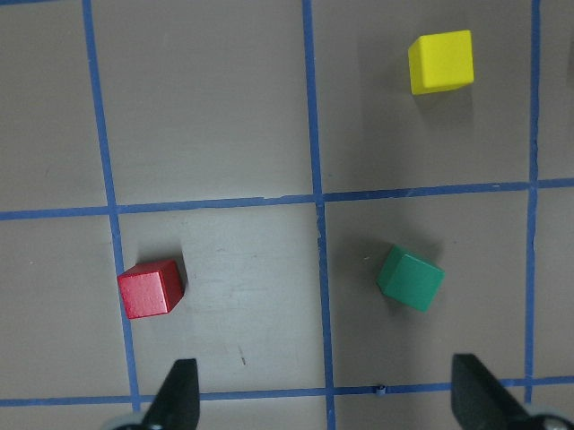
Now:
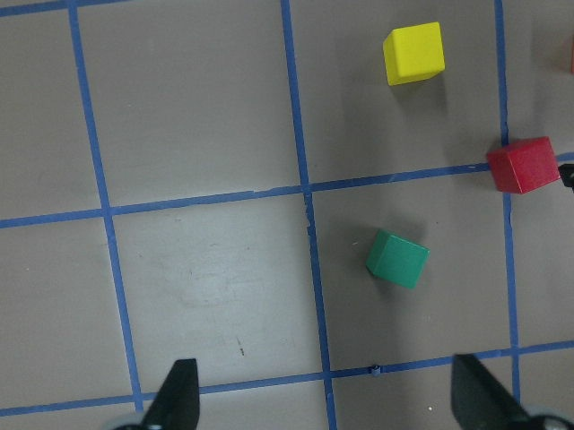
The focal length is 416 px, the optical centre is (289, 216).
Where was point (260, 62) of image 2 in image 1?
[278, 63]
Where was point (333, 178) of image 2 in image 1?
[347, 189]
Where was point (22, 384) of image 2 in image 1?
[21, 377]
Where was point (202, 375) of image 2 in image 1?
[201, 381]
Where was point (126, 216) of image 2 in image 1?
[133, 215]
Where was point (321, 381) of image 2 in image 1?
[323, 397]
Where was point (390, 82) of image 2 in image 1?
[414, 92]
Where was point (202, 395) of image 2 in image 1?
[201, 401]
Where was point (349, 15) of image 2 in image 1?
[375, 18]
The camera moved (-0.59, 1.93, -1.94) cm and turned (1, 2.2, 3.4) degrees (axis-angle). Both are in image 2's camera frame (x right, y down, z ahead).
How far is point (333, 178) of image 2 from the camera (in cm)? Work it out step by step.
Same point in image 1: (347, 189)
Lens distortion: small
Corrected for the turn = (347, 189) rotated by (-1, -2.2, -3.4) degrees = (329, 193)
Disparity in y = 193 - 178 = 15 px
Pixels from centre = 193 - 216 = -23 px
Depth = (focal length × move down - pixels from centre × move ahead) / disparity = (416 × 1.93 - (-23) × (-1.94)) / 15 = (802.88 - 44.62) / 15 = 758.26 / 15 = 50.6 cm
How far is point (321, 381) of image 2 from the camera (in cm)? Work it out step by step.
Same point in image 1: (323, 397)
Lens distortion: small
Corrected for the turn = (323, 397) rotated by (-1, -2.2, -3.4) degrees = (318, 403)
Disparity in y = 403 - 381 = 22 px
Pixels from centre = 403 - 216 = 187 px
Depth = (focal length × move down - pixels from centre × move ahead) / disparity = (416 × 1.93 - 187 × (-1.94)) / 22 = (802.88 - (-362.78)) / 22 = 1165.66 / 22 = 53.0 cm
